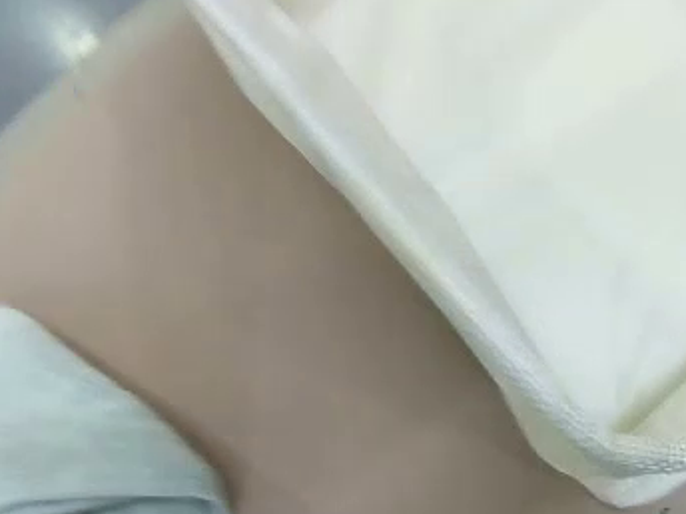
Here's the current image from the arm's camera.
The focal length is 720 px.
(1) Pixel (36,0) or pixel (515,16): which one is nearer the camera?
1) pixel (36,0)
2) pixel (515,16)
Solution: 2)
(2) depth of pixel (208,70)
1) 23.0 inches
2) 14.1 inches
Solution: 2)
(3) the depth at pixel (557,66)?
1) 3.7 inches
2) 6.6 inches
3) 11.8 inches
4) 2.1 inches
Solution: 3)
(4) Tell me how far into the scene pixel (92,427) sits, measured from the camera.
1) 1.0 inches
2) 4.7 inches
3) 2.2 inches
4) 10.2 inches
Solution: 4)
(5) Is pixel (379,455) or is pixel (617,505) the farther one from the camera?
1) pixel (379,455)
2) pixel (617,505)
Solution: 1)
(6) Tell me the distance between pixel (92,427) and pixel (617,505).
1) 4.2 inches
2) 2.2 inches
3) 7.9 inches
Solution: 3)
